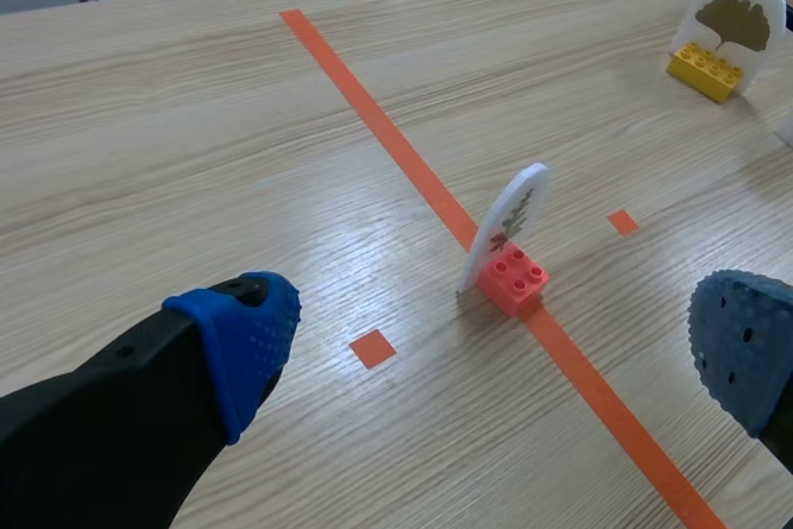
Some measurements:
So in this shot, is the red brick at x=513, y=278 right or left of the ginkgo-leaf card at x=730, y=16?
left
To reach where the yellow brick at x=704, y=69 sits, must the white arched fern-leaf card at x=508, y=222 move closer to the camera or farther from the camera?
farther
Across the image, toward the yellow brick at x=704, y=69, which way does the white arched fern-leaf card at x=508, y=222 need to go? Left or right?
right
To put the red brick at x=513, y=278 at the yellow brick at x=704, y=69, which way in the frame must it move? Answer with up or down.
up
in the picture, is the red brick at x=513, y=278 down or up relative to the ginkgo-leaf card at x=730, y=16?
down
